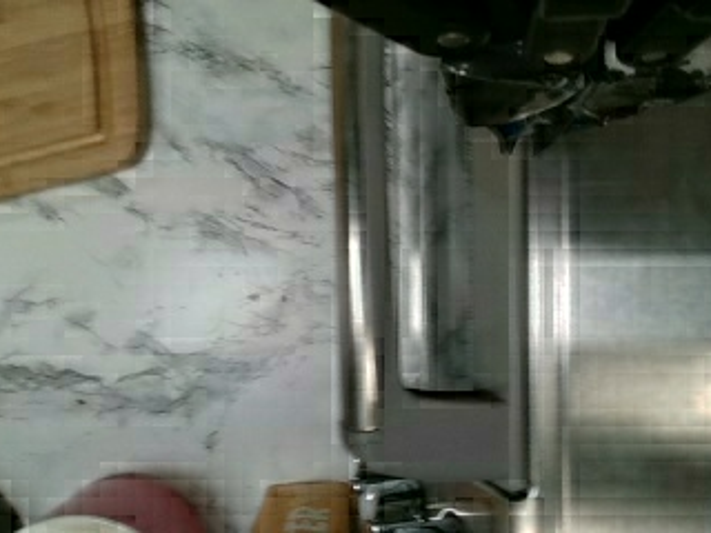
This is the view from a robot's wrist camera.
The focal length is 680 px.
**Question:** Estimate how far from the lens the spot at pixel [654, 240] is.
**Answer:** Approx. 23 centimetres

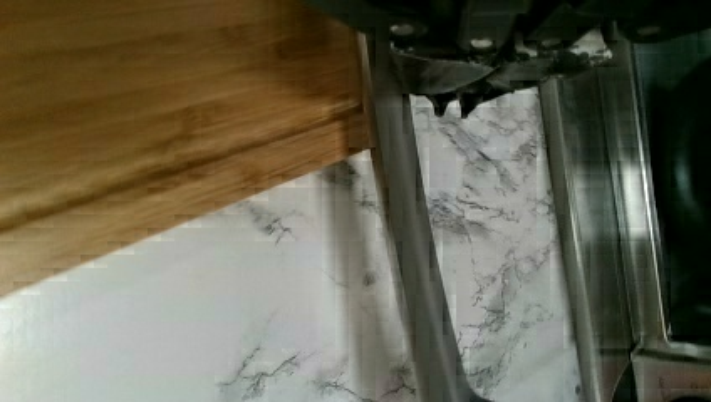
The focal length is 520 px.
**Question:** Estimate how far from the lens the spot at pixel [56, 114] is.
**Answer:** Approx. 14 centimetres

